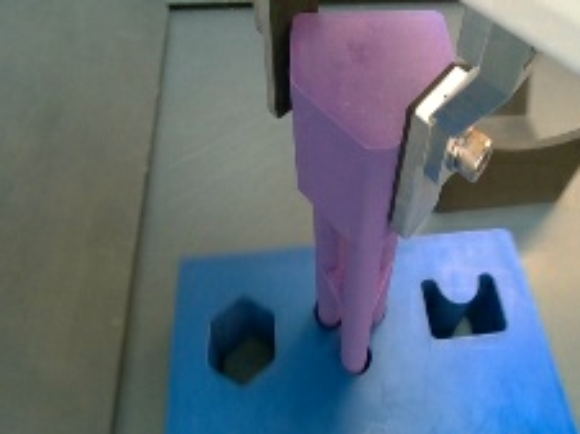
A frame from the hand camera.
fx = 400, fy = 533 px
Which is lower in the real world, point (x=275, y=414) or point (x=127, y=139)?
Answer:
It's point (x=127, y=139).
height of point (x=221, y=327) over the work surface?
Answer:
It's 3.7 centimeters up.
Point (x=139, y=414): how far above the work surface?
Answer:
Its height is 0.0 centimeters.
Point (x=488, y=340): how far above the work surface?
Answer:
It's 5.0 centimeters up.
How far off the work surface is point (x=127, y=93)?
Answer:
It's 2.8 centimeters up.
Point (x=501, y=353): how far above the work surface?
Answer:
It's 5.0 centimeters up.
